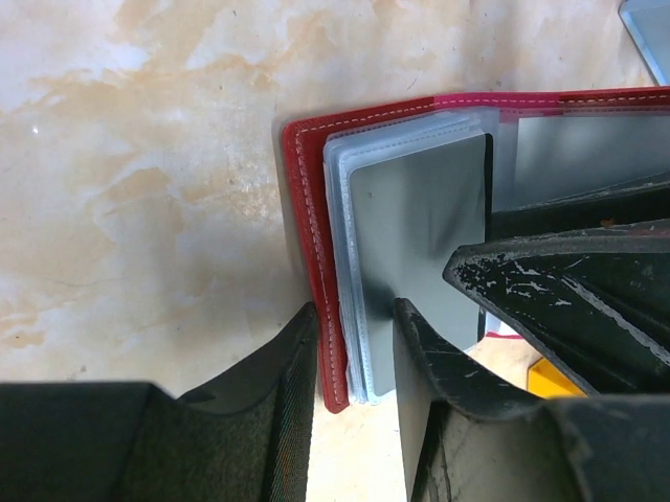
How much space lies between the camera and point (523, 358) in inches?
9.57

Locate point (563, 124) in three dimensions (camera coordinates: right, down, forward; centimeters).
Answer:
(7.7, -4.2, 14.7)

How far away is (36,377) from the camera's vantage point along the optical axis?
0.373 ft

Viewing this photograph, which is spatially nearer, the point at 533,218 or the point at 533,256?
the point at 533,256

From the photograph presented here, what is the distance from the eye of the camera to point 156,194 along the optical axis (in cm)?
11.6

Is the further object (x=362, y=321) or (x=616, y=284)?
(x=362, y=321)

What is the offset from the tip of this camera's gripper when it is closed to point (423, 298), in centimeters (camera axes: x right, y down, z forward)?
(2.4, -0.2, 1.0)

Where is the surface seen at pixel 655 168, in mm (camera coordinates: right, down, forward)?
(103, -26, 139)

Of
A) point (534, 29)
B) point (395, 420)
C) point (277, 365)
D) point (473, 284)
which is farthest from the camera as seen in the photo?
point (395, 420)

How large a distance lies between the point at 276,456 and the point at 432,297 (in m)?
0.103

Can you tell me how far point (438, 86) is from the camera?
155 mm

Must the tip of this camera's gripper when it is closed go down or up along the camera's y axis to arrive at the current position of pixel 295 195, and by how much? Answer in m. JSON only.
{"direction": "up", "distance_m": 0.036}

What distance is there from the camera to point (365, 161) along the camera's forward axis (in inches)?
5.07

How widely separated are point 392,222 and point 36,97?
94 millimetres

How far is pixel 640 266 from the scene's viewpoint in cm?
11.0

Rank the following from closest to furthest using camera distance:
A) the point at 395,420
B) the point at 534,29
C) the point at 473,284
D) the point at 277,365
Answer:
the point at 277,365 < the point at 473,284 < the point at 534,29 < the point at 395,420

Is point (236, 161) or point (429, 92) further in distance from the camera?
point (429, 92)

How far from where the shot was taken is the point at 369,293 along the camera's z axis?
0.146 m

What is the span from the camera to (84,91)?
10.2 cm

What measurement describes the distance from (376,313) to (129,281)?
0.075m

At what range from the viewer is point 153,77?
0.108 meters

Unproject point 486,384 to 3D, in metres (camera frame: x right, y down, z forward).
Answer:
(0.027, 0.024, 0.079)

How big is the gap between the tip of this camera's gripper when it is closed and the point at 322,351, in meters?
0.021

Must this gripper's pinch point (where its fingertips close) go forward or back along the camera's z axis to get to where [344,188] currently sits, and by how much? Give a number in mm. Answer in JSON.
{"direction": "back", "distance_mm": 20}

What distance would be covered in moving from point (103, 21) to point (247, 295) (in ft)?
0.257

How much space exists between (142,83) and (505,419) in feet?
0.344

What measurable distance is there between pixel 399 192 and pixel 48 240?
0.092 metres
